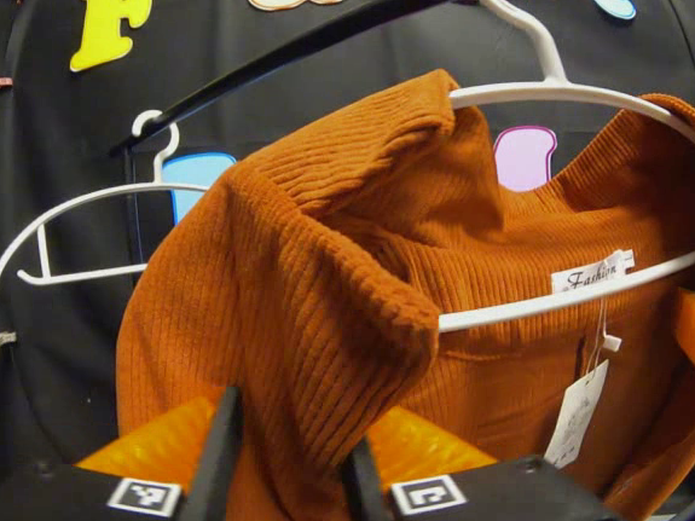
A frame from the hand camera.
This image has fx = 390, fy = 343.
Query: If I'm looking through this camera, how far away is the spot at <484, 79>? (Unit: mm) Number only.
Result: 631
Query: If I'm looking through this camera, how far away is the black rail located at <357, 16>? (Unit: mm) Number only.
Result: 172
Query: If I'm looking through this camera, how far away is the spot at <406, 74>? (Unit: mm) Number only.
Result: 645
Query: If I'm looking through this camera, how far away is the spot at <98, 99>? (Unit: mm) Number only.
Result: 662
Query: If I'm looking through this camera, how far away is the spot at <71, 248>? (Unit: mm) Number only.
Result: 714
